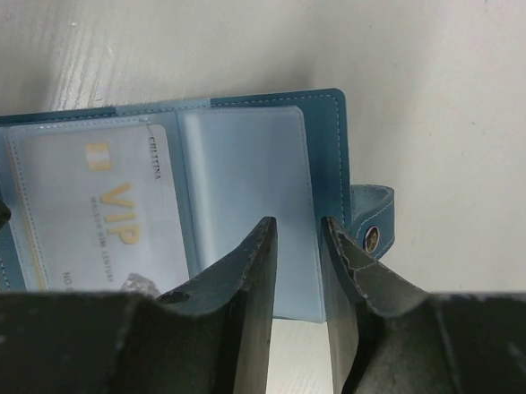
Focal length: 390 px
Query: With the gripper at the image centre, which of its sides is more likely to bump the wallet, right or left?
(A) right
(B) left
Result: B
Query: For someone being photographed and looking back at this camera, is the wallet on their right or left?
(A) right
(B) left
Result: A
Query: Would tapping the pale credit card at column 93, row 172 from the right move it closer to the middle of the image?
(A) no
(B) yes
Result: A
Query: In an image editor, if I drag the gripper horizontally until it overlaps the pale credit card at column 93, row 172, which direction, right or left, do I drag?
(A) right
(B) left
Result: B
